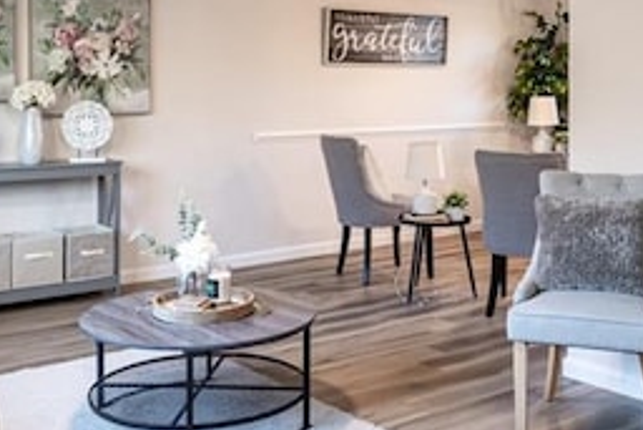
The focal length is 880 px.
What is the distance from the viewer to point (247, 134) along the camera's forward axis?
21.7 feet

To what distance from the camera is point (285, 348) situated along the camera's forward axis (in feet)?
15.4

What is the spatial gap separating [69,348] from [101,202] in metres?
1.40

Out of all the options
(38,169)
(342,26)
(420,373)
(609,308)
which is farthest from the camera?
(342,26)

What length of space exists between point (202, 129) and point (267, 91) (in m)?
0.65

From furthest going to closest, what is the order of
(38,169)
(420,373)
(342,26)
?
(342,26) → (38,169) → (420,373)

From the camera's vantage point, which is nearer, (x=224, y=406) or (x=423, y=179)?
(x=224, y=406)

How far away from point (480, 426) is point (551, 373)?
1.56 feet

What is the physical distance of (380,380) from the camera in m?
4.20

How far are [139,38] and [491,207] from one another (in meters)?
2.61

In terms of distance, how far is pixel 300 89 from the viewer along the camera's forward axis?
6.87 metres

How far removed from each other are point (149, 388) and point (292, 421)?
2.22 feet

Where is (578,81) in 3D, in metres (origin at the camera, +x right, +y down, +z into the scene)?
(1.20, -0.63, 4.11)

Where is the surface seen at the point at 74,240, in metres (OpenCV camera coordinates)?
(-1.54, 0.15, 5.45)

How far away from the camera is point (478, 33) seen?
8069 millimetres

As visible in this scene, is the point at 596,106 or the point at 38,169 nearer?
the point at 596,106

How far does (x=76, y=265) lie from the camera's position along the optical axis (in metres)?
5.49

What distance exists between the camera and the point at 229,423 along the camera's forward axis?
354 centimetres

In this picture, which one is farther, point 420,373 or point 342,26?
point 342,26

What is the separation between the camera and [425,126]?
777cm

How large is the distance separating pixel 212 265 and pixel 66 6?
2.74 m

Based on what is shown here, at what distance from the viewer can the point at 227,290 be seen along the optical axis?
11.9ft

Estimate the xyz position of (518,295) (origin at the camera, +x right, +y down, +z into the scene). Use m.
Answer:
(0.80, 0.32, 3.68)
